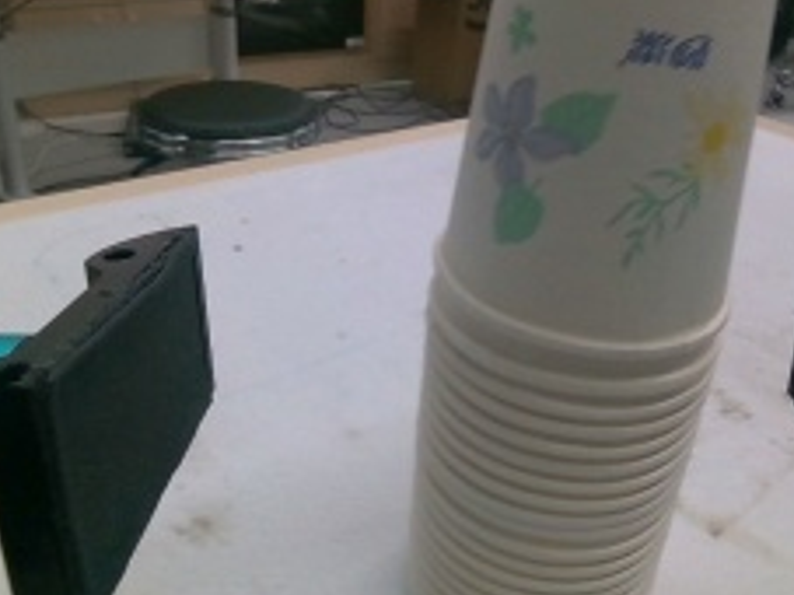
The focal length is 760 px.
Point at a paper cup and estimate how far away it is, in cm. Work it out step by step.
Location: (589, 232)
Opposite edges: (477, 96), (745, 145)
Apparent size = sqrt((745 - 477)^2 + (145 - 96)^2) = 272 px
Real size ≈ 5.4 cm
Depth = focal length * real size / apparent size = 760 * 5.4 / 272 = 15.1 cm
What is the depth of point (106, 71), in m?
1.832
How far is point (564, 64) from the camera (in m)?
0.140
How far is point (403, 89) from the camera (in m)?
3.015
